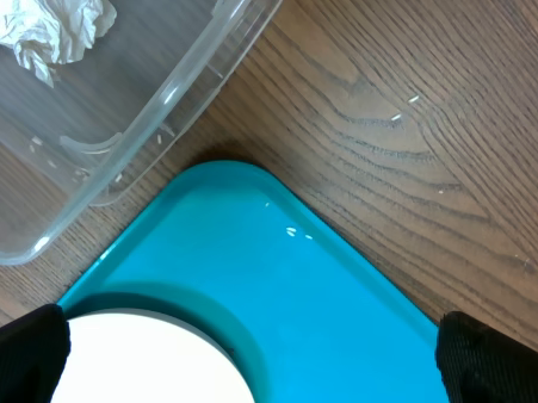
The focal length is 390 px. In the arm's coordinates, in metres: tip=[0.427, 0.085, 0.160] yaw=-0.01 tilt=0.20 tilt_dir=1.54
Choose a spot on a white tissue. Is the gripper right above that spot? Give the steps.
White tissue: pixel (44, 11)
Where the gripper would land: (253, 179)
Offset right in the image ≈ -0.102 m
Offset up in the image ≈ 0.093 m
Image right, in the arm's axes = (cos(yaw), sin(yaw)) = (cos(-0.01), sin(-0.01)) = (1.000, -0.010)
Image up, in the arm's axes = (-sin(yaw), cos(yaw)) = (0.010, 1.000)
Move = offset right * image right + offset up * image up = -0.102 * (1.000, -0.010) + 0.093 * (0.010, 1.000) = (-0.101, 0.094) m
Target = tip + move = (0.427, 0.085) + (-0.101, 0.094) = (0.326, 0.179) m
Length of the move = sqrt((-0.101)^2 + 0.094^2) = 0.138 m
Lined up (within 0.02 m)? 0.138 >= 0.02, so no
